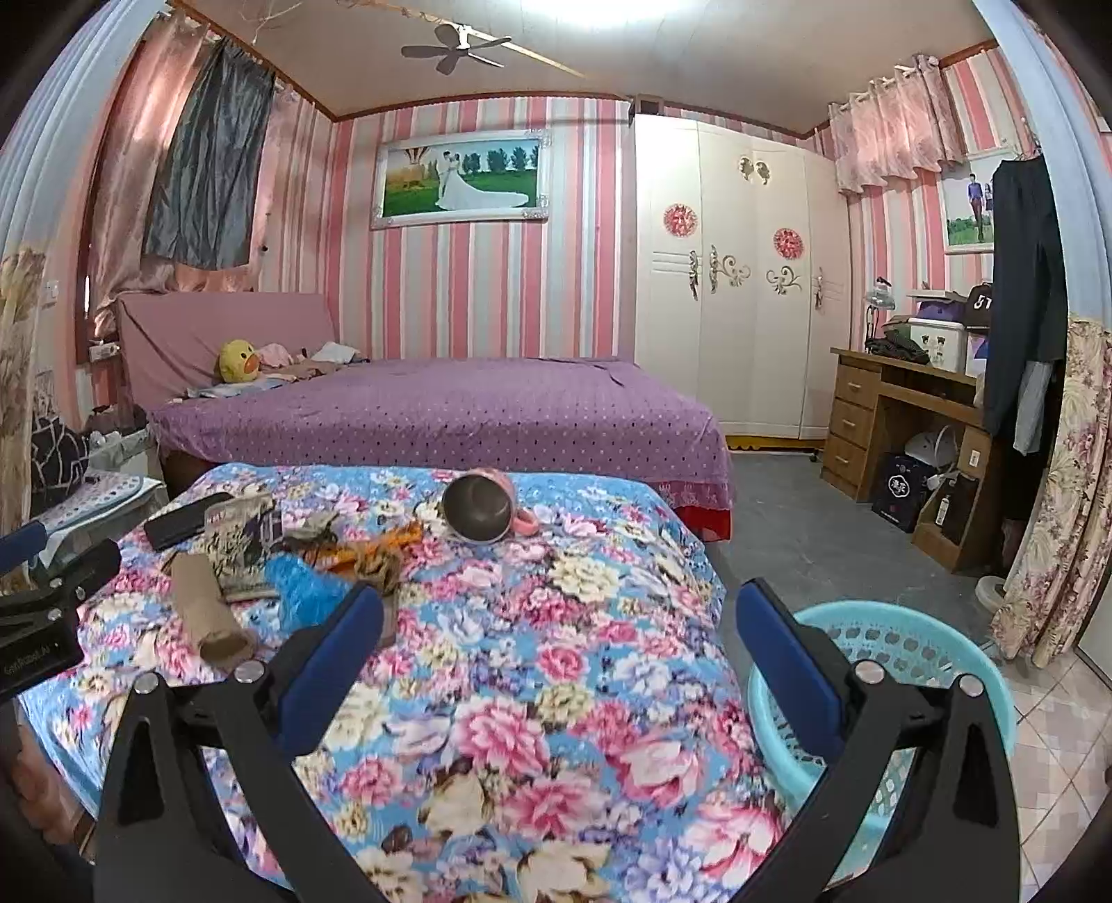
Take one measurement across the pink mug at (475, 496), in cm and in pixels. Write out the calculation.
Actual size ≈ 7.9 cm
Edges: (461, 475), (503, 536)
Size in pixels = √((503 - 461)² + (536 - 475)²) = 74 px
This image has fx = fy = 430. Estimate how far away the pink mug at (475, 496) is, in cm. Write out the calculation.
Depth = focal length · actual size / size in pixels = 430 · 7.9 / 74 = 45.9 cm
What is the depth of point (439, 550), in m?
0.427
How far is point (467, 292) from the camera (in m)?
2.889
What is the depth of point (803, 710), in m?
0.066
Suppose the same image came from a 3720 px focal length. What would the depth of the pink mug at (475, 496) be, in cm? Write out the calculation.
Depth = focal length · actual size / size in pixels = 3720 · 7.9 / 74 = 397.1 cm
